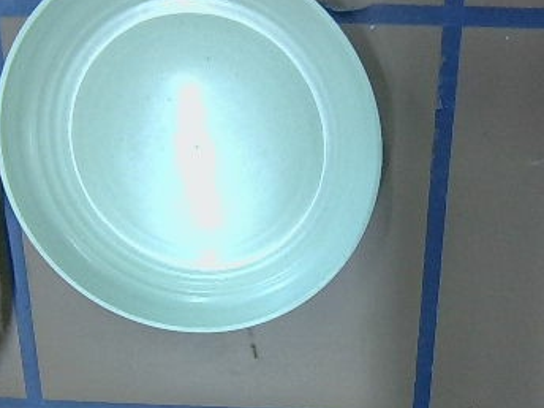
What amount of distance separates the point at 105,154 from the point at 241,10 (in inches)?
4.14

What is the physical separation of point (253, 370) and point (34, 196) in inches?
6.26

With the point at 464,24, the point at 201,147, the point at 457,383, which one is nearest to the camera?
the point at 464,24

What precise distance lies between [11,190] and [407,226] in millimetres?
209

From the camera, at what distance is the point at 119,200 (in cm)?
41.0

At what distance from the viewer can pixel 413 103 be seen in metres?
0.386

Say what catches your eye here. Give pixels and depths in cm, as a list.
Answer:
- pale mint-green plate (190, 133): 39.8 cm

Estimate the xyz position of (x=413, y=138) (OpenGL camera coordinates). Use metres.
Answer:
(0.075, 0.035, -0.391)

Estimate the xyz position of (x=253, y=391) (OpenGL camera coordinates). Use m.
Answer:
(-0.011, -0.114, -0.446)

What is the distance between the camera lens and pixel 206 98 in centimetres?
39.2

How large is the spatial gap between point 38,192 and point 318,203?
14.7 centimetres

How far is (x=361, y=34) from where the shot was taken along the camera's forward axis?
37.9 cm

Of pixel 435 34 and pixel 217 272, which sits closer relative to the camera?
pixel 435 34

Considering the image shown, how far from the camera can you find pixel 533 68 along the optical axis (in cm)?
37.5

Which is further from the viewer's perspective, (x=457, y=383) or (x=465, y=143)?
(x=457, y=383)

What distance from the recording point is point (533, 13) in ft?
1.205

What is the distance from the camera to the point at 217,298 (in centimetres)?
41.0

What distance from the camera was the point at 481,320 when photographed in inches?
16.39
